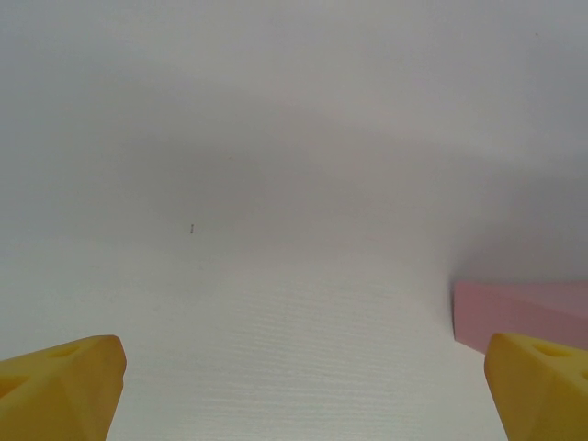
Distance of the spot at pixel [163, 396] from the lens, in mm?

Depth: 191 millimeters.

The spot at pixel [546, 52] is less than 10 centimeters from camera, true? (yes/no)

no

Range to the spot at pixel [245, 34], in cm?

Estimated at 24.9 centimeters.

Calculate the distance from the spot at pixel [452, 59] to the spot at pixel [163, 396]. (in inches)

Estimated: 12.7 inches.

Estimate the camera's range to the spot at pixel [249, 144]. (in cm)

Roughly 23.3 centimeters.

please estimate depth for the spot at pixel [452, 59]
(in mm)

Roughly 297 millimeters.

